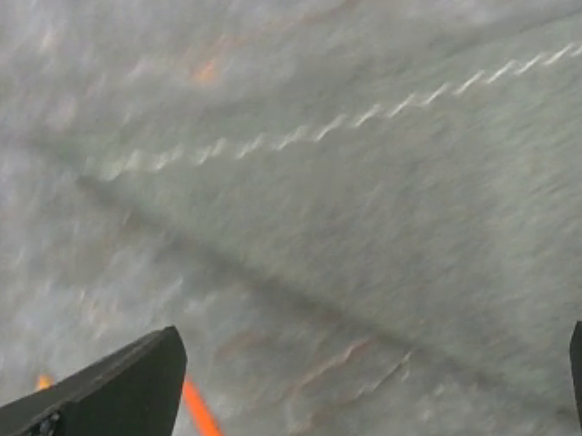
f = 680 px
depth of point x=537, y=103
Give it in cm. Roughly 40.4cm.
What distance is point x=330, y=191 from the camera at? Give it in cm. Roughly 38.2cm.
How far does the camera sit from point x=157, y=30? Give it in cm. Roughly 39.1cm.
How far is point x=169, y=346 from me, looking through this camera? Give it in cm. Roughly 14.5cm.
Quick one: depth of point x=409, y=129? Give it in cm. Roughly 39.3cm.
